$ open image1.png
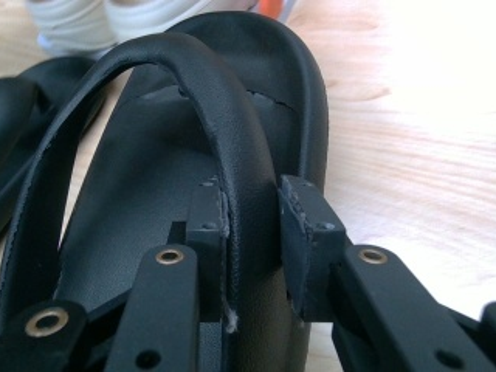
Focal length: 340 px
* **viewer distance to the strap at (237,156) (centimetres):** 9.0
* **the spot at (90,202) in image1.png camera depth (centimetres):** 17.5
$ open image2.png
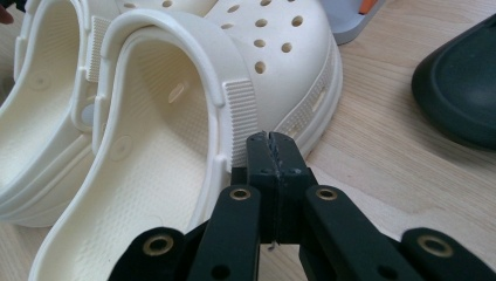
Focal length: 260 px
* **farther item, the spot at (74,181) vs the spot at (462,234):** spot at (74,181)
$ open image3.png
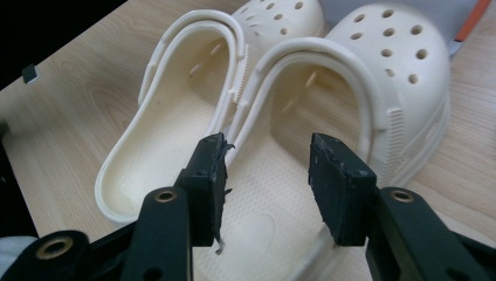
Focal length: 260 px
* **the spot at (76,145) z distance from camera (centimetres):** 28.7
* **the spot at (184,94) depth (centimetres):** 23.5
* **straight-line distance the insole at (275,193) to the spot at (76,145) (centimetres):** 23.6
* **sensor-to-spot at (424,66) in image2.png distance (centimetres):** 16.4
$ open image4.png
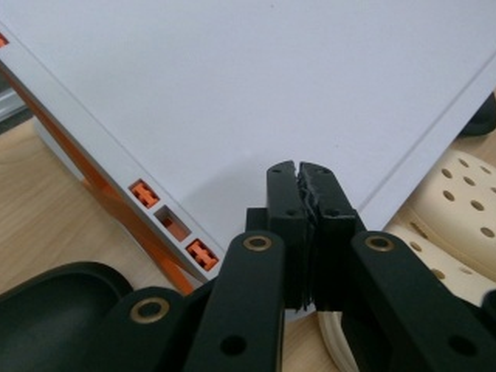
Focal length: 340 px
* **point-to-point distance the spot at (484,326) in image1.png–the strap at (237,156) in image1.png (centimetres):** 6.1
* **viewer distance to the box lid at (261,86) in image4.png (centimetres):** 13.4
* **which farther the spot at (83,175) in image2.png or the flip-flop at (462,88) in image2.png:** spot at (83,175) in image2.png
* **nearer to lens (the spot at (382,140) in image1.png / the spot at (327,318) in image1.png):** spot at (327,318) in image1.png
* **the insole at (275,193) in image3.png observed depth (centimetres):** 19.8
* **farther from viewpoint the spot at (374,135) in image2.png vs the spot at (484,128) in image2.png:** spot at (374,135) in image2.png
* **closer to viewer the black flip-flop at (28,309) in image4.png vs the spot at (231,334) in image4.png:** spot at (231,334) in image4.png
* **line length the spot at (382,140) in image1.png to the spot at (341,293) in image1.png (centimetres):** 15.3
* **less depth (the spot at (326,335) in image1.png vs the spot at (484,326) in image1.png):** spot at (484,326) in image1.png
